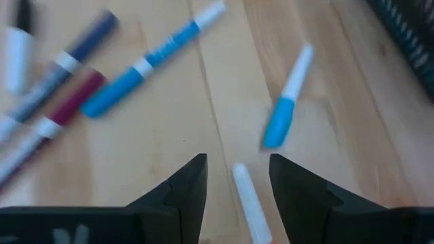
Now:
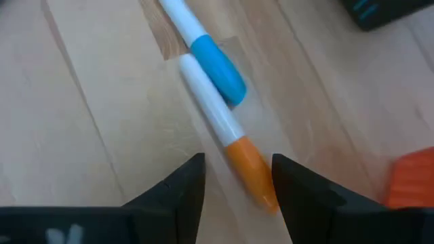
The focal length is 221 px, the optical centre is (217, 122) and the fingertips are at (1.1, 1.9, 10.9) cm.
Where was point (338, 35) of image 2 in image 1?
[410, 103]
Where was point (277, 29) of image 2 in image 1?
[358, 93]
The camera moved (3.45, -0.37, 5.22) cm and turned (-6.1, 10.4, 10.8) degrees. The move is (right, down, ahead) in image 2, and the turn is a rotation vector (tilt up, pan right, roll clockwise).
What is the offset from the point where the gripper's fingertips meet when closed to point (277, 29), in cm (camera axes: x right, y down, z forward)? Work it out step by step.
In image 1: (358, 93)
Lens distortion: small, but the parallax is too slight for a reliable depth
Estimated depth ≈ 12.9 cm
Right of the camera = (x − centre x) × depth / focal length = (277 − 217) × 12.9 / 221 = 3.5 cm
Down from the camera = (y − centre y) × depth / focal length = (29 − 122) × 12.9 / 221 = -5.4 cm
Offset = (right, down, depth) − fingertips = (3.5, -5.4, 12.9) − (1.1, 1.9, 10.9) = (2.4, -7.3, 2.0) cm
Would closing now pinch that exact spot? no
